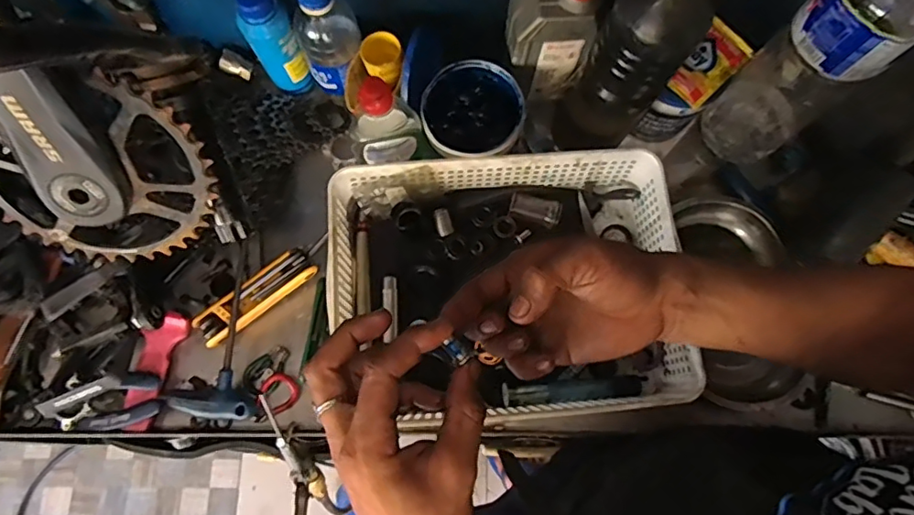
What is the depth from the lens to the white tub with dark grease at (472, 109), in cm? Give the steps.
Opposite edges: (419, 109), (525, 108)
Actual span parallel to the image plane ~ 11.3 cm
Span in pixels = sqrt((525 - 419)**2 + (109 - 108)**2) = 106 px
Focal length ~ 540 px
Depth = focal length * actual span / span in pixels = 540 * 11.3 / 106 = 57.6 cm
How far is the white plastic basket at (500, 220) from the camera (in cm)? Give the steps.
Opposite edges: (327, 249), (680, 249)
Actual span parallel to the image plane ~ 35.5 cm
Span in pixels = 680 - 327 = 353 px
Depth = focal length * actual span / span in pixels = 540 * 35.5 / 353 = 54.3 cm
